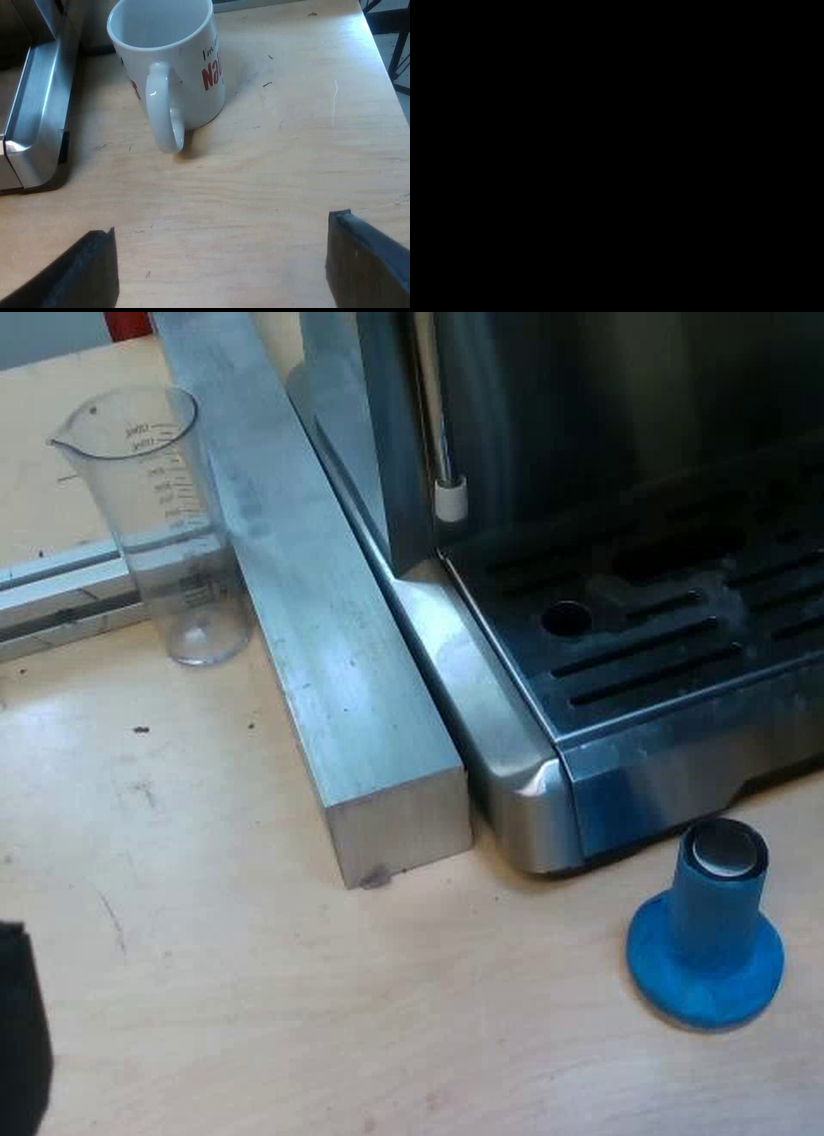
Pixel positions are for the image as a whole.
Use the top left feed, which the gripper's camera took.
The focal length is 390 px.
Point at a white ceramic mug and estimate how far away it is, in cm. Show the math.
Position in the image: (185, 77)
Edge pixels: (129, 79), (220, 65)
Size in the image = sqrt((220 - 129)**2 + (79 - 65)**2) = 92 px
Physical size ~ 7.6 cm
Depth = focal length * physical size / size in the image = 390 * 7.6 / 92 = 32.2 cm
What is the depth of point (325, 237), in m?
0.278
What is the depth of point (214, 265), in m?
0.279
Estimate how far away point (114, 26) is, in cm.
30.0
